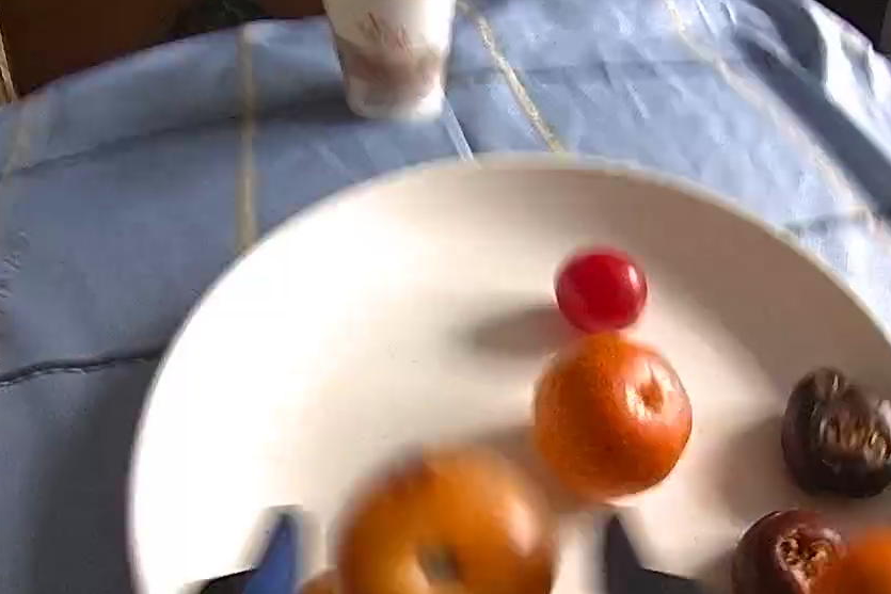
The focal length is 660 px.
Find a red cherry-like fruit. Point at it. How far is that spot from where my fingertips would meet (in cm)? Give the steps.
Where the fingertips would meet: pixel (446, 532), depth ≈ 13.1 cm
Red cherry-like fruit: pixel (601, 288), depth ≈ 21.6 cm
Ahead = object depth - fingertip depth = 21.6 - 13.1 = 8.5 cm
Right of the fingertips ≈ 5.2 cm
Down from the fingertips ≈ -5.9 cm
Total distance = √(ahead² + right² + down²) = √(8.5² + 5.2² + (-5.9)²) = 11.6 cm
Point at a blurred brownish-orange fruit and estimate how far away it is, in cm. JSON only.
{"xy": [445, 559], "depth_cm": 10.8}
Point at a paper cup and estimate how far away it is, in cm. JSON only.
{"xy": [392, 32], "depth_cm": 28.8}
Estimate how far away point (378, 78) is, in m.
0.311
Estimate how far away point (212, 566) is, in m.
0.163
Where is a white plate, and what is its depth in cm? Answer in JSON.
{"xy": [287, 339], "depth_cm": 21.4}
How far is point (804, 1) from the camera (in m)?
0.426
